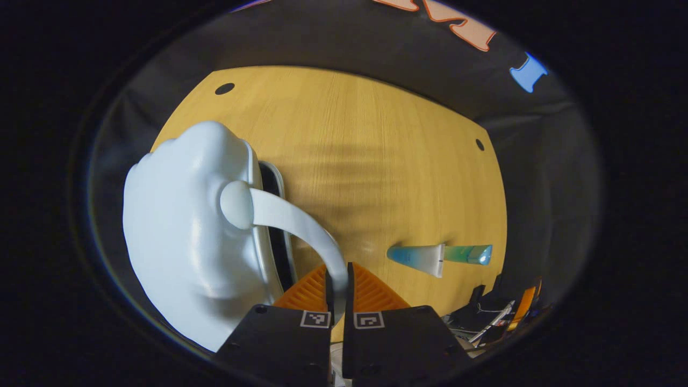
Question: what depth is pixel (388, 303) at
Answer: 3.2 inches

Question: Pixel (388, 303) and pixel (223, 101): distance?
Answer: 19.5 inches

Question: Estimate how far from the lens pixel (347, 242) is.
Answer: 11.3 inches

